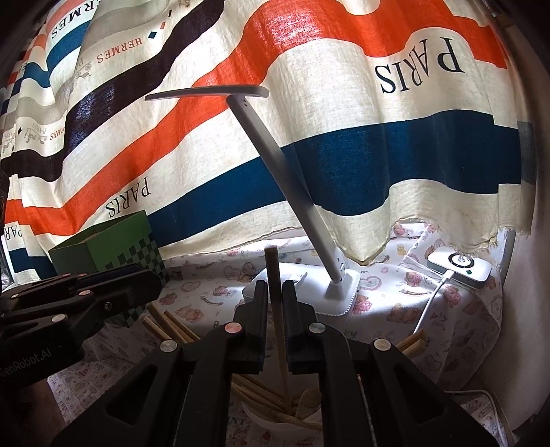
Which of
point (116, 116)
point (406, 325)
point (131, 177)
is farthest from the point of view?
point (131, 177)

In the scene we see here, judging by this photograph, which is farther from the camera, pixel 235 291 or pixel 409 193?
pixel 235 291

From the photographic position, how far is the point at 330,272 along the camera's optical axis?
20.3cm

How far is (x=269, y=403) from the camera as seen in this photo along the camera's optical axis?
159 millimetres

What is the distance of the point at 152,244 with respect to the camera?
308 millimetres

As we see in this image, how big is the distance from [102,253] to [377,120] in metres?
0.327

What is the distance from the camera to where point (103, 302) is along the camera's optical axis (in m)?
0.075

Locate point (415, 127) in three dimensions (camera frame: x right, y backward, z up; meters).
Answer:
(0.144, -0.161, 0.106)

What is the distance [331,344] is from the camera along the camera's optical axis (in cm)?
7.0

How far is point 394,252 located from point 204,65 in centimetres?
37.6

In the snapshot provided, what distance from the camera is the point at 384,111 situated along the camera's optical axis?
16.7cm

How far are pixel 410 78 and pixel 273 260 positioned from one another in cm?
21.7

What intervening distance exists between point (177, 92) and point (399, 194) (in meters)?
0.298

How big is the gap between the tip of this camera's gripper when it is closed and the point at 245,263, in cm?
19.3

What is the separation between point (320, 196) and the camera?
18.3 centimetres

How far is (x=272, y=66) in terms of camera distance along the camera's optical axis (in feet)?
0.469

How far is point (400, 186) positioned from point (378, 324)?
0.152 meters

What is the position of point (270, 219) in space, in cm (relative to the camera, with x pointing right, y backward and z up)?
(-0.6, -29.0, 1.7)

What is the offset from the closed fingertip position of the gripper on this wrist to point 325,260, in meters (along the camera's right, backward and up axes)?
(0.048, -0.071, 0.008)

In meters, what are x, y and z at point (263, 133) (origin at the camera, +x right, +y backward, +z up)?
(-0.011, -0.190, 0.096)

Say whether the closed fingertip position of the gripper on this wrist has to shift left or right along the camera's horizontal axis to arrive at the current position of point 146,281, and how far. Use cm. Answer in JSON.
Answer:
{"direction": "left", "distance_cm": 7.5}

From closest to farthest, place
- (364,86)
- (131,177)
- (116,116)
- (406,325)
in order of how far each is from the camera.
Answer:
(364,86) → (406,325) → (116,116) → (131,177)

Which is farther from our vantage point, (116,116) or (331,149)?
(116,116)

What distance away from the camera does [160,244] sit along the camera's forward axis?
0.339 metres

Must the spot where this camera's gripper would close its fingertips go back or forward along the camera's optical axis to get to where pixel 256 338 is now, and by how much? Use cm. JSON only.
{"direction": "back", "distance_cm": 5.4}

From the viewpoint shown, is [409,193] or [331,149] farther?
[409,193]

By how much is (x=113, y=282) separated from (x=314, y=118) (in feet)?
0.559
